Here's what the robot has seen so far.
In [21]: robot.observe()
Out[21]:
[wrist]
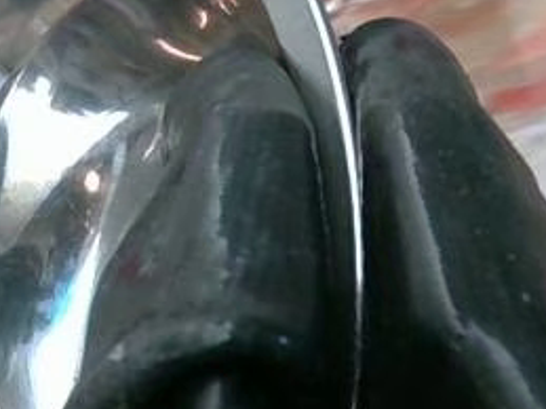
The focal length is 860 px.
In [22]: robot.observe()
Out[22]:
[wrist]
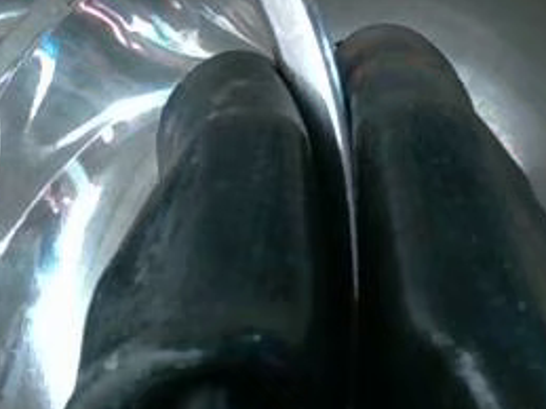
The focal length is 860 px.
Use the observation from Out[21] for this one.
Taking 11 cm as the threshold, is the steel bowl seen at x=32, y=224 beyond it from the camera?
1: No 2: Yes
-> 2: Yes
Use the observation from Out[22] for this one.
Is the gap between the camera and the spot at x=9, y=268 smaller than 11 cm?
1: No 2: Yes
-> 1: No
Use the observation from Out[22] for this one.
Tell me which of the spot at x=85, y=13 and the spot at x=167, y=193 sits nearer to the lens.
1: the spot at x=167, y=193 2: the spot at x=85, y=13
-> 1: the spot at x=167, y=193
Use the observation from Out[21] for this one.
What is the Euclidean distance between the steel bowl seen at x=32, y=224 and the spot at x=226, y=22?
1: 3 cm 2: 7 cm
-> 2: 7 cm
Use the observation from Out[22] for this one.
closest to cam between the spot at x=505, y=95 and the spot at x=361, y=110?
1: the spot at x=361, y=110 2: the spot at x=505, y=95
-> 1: the spot at x=361, y=110
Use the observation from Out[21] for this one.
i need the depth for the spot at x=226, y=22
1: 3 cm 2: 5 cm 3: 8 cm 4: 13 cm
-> 4: 13 cm
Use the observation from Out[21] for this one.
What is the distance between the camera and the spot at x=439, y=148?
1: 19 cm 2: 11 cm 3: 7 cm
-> 3: 7 cm
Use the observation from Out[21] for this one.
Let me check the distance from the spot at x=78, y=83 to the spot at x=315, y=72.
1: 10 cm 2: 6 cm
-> 1: 10 cm
